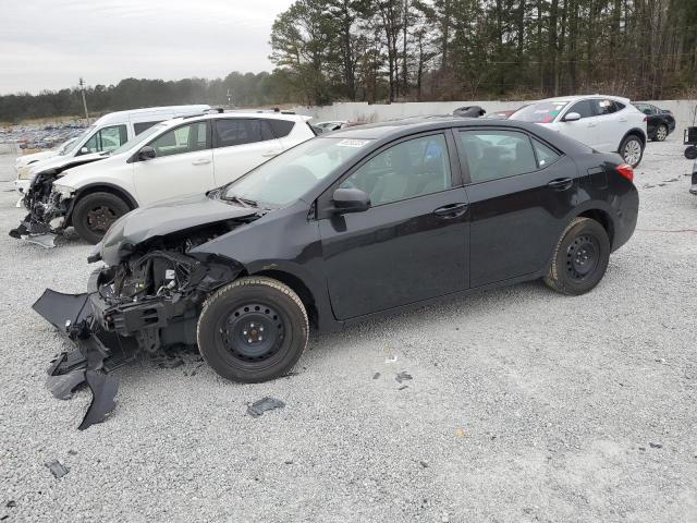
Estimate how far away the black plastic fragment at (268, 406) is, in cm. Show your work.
Endpoints: (247, 413), (282, 400)
Real span: about 23.0 cm
Apparent span = sqrt((282 - 247)^2 + (413 - 400)^2) = 37 px
Focal length: about 570 px
Depth = focal length * real span / apparent span = 570 * 23.0 / 37 = 354.3 cm
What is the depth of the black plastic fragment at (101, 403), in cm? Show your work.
Endpoints: (90, 370), (82, 430)
Real span: about 37.6 cm
Apparent span = sqrt((90 - 82)^2 + (430 - 370)^2) = 61 px
Depth = focal length * real span / apparent span = 570 * 37.6 / 61 = 351.3 cm
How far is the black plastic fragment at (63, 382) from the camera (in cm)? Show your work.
Endpoints: (47, 388), (85, 379)
Real span: about 26.2 cm
Apparent span = sqrt((85 - 47)^2 + (388 - 379)^2) = 39 px
Depth = focal length * real span / apparent span = 570 * 26.2 / 39 = 382.9 cm
